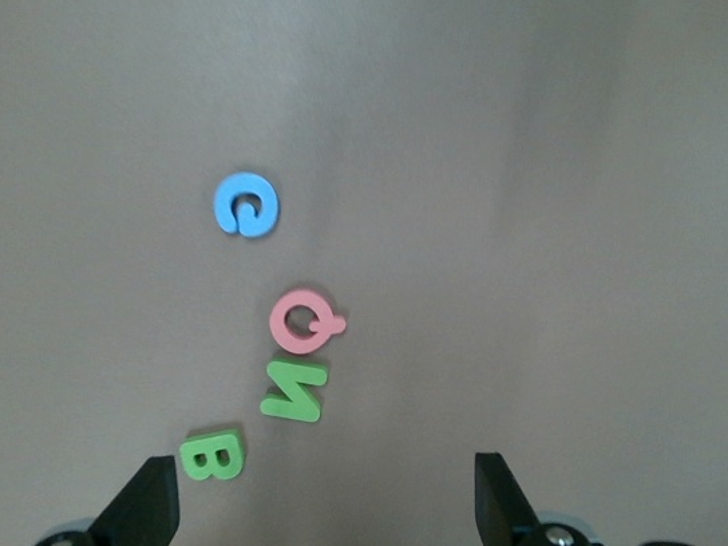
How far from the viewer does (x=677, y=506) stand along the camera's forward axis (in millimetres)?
299

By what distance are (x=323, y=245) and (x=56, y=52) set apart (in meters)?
0.162

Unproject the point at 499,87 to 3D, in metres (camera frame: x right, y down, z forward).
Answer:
(0.070, -0.095, 0.266)

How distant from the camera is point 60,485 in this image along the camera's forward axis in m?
0.279

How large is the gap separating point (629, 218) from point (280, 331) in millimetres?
195

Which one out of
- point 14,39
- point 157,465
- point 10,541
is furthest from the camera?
point 10,541

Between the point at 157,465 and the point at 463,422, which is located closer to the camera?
the point at 157,465

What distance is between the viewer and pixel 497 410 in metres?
0.286

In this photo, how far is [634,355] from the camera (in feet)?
0.941

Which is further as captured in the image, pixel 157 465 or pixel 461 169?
pixel 461 169

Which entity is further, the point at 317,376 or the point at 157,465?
the point at 317,376

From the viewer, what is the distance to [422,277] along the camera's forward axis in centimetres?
27.6

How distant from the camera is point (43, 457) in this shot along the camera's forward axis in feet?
0.908

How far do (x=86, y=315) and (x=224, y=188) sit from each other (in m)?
0.101

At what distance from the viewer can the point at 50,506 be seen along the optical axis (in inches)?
11.03

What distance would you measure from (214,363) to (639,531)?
0.861 ft

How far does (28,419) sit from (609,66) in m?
0.359

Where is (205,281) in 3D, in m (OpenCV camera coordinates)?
(-0.083, 0.005, 0.270)

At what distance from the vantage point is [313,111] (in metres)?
0.263

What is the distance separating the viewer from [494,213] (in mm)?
273

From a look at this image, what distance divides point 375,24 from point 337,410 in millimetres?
202

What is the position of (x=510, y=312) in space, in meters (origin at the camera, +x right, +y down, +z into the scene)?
(0.079, 0.021, 0.280)

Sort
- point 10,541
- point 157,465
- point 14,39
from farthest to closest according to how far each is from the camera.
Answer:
point 10,541 → point 14,39 → point 157,465
